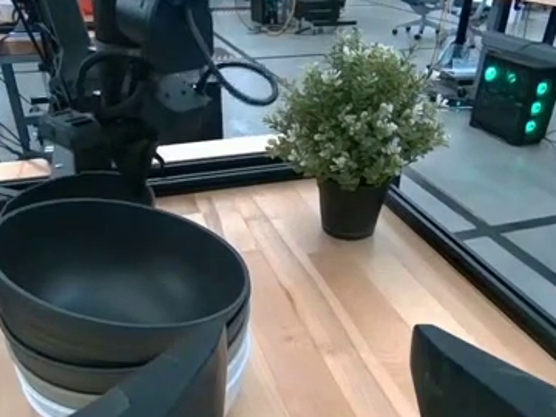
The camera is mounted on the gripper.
### How far do the arm's fingertips sit from the small green potted plant?
[1] 42 centimeters [2] 88 centimeters [3] 20 centimeters
[1]

